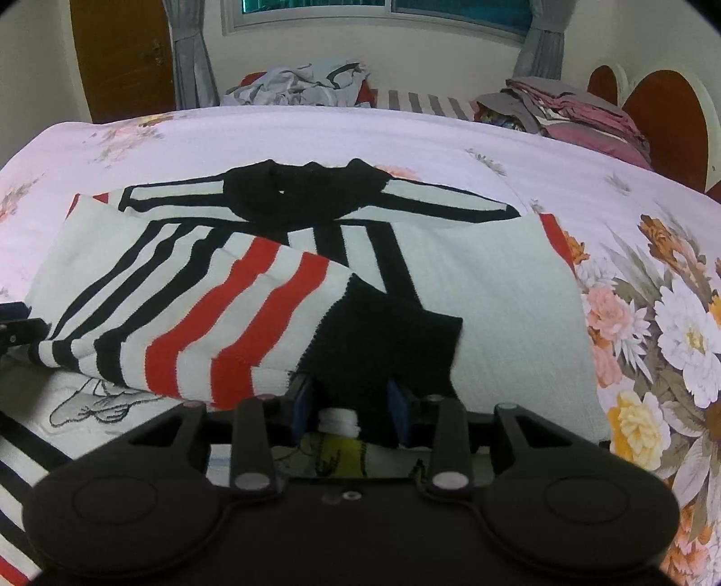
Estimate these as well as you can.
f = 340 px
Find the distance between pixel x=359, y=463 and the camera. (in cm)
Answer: 13.8 cm.
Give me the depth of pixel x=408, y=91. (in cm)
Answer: 145.6 cm.
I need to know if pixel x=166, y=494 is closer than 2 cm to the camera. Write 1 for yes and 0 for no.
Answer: 0
